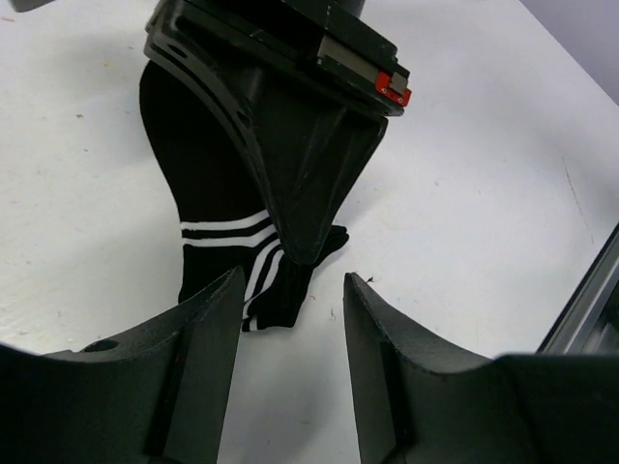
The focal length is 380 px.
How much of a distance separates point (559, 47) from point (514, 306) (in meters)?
0.44

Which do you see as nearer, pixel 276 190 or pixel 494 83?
pixel 276 190

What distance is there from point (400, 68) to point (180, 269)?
0.14 metres

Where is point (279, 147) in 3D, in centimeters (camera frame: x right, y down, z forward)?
(-1.3, -3.8, 16.5)

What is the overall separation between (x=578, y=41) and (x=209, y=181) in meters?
0.60

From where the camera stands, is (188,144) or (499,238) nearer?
(188,144)

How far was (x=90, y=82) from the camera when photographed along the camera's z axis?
22.1 cm

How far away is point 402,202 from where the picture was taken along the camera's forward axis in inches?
10.90

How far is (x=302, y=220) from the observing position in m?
0.18

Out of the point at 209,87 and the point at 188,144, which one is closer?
the point at 209,87

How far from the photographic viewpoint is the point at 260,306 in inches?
7.78

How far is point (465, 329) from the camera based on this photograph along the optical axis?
0.819 feet

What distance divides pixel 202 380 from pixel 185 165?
151mm

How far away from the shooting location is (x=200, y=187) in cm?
21.7

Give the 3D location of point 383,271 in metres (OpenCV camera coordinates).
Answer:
(0.049, 0.024, 0.244)

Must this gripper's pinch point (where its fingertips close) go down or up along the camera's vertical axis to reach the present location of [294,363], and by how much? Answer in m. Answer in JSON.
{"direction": "down", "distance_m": 0.050}

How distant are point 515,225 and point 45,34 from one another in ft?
1.19

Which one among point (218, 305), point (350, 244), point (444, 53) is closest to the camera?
point (218, 305)

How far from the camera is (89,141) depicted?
206 millimetres

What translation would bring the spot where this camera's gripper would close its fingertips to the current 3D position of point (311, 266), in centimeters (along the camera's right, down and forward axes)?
(0.8, 0.1, 7.0)

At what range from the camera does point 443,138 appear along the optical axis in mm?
328

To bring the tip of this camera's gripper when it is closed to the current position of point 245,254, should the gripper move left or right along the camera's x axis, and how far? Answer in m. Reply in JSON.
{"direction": "left", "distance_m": 0.029}

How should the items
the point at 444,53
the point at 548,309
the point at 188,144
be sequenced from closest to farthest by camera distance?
the point at 188,144 → the point at 548,309 → the point at 444,53

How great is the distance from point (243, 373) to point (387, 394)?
133 mm

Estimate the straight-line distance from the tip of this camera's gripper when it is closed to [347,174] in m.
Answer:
0.06

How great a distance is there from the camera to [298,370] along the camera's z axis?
0.20 metres

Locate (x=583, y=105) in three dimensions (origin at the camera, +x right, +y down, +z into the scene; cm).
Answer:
(34.6, -16.1, 46.9)
